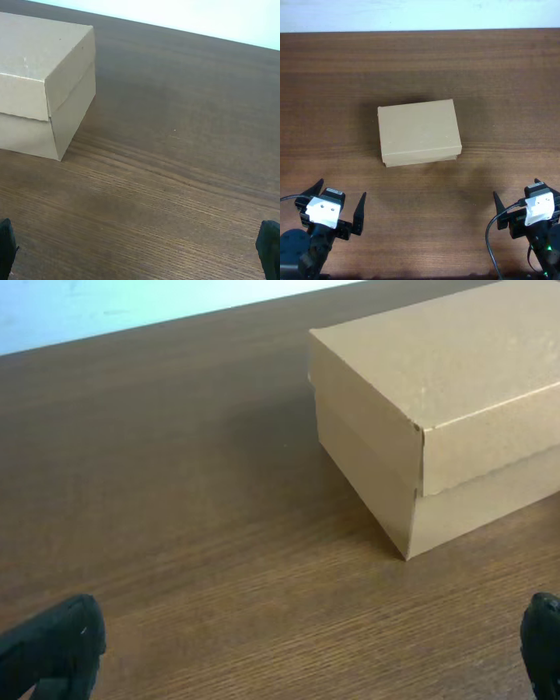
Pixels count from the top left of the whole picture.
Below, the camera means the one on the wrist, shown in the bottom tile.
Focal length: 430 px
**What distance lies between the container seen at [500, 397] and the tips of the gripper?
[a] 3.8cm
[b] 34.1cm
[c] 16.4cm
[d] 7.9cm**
[c] 16.4cm

